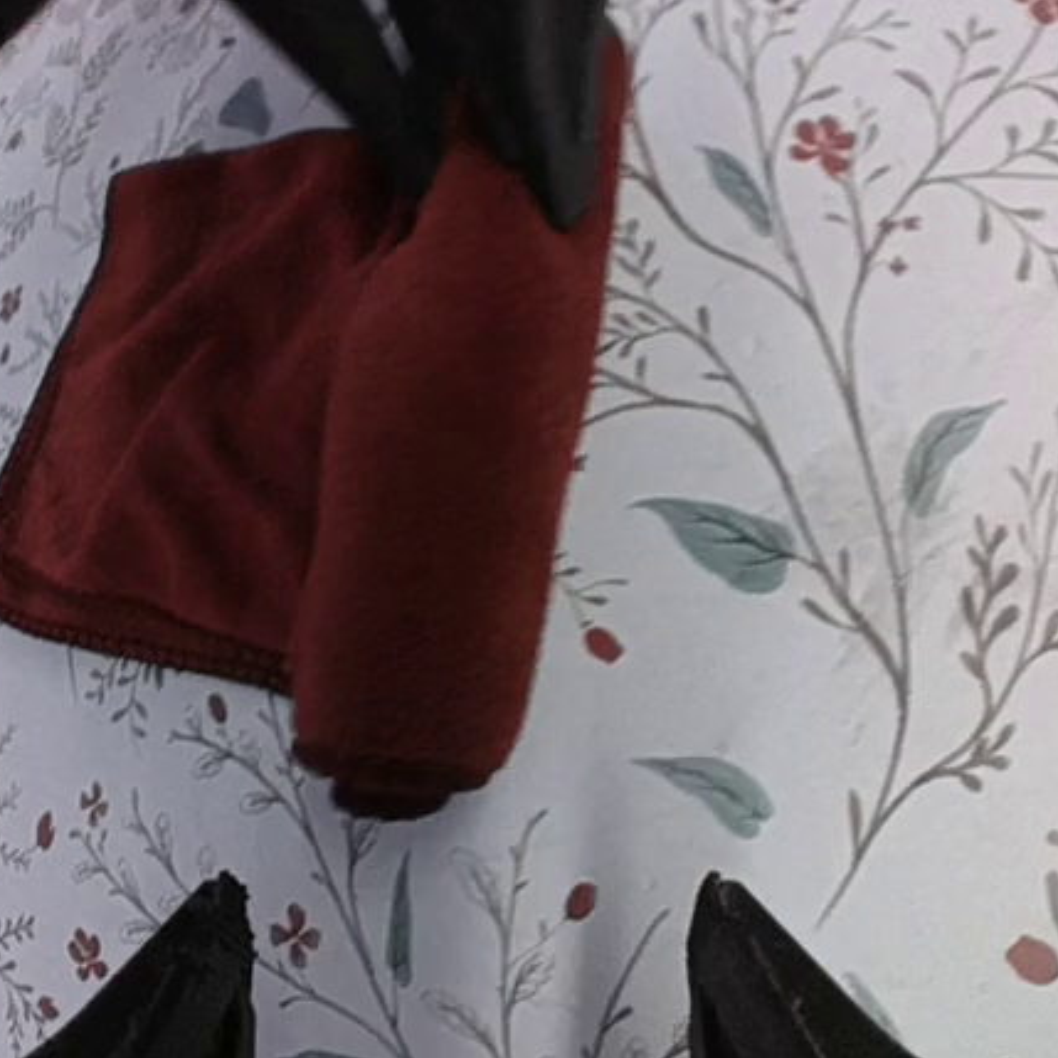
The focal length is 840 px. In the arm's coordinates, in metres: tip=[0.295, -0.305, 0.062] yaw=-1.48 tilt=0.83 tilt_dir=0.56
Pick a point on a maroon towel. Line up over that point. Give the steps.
Maroon towel: pixel (287, 474)
Spot straight below the gripper: (615, 855)
Error right in the image ≈ -0.071 m
Error up in the image ≈ 0.080 m
Image right, in the arm's axes = (cos(yaw), sin(yaw)) = (cos(-1.48), sin(-1.48)) = (0.091, -0.996)
Image up, in the arm's axes = (-sin(yaw), cos(yaw)) = (0.996, 0.091)
Move = error right * image right + error up * image up = -0.071 * (0.091, -0.996) + 0.080 * (0.996, 0.091) = (0.073, 0.078) m
New position = tip + move = (0.295, -0.305) + (0.073, 0.078) = (0.368, -0.227) m
Distance to move = sqrt(0.073^2 + 0.078^2) = 0.107 m
Lined up to begin with (within 0.02 m)? 0.107 >= 0.02, so no
